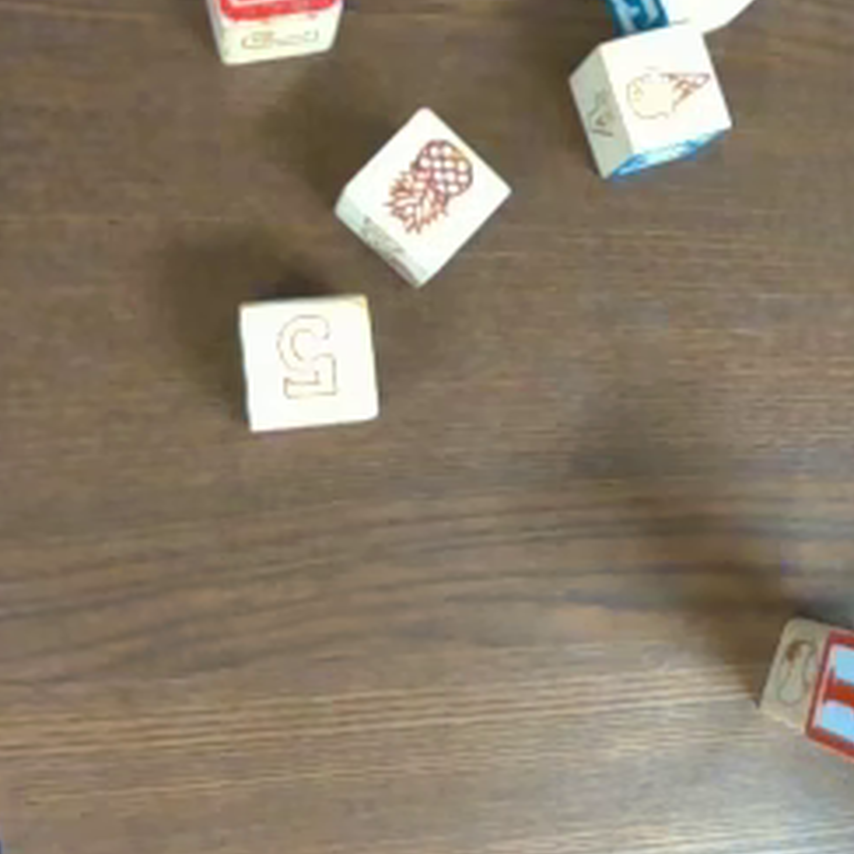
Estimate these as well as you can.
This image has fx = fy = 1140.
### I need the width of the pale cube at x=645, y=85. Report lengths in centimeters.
I'd put it at 3.9 centimetres.

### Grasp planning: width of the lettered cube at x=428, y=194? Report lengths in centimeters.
Something like 3.5 centimetres.

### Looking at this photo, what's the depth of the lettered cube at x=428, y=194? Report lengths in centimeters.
28.5 centimetres.

